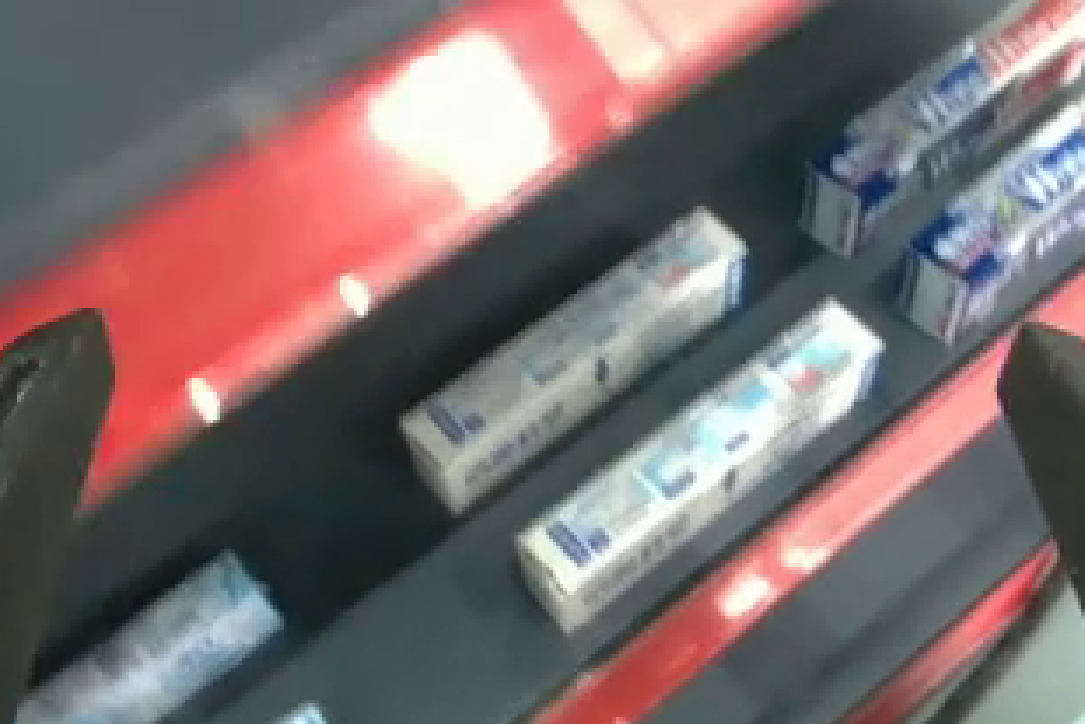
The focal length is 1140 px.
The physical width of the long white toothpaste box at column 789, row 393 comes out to 53 mm.
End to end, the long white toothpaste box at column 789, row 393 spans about 231 mm.
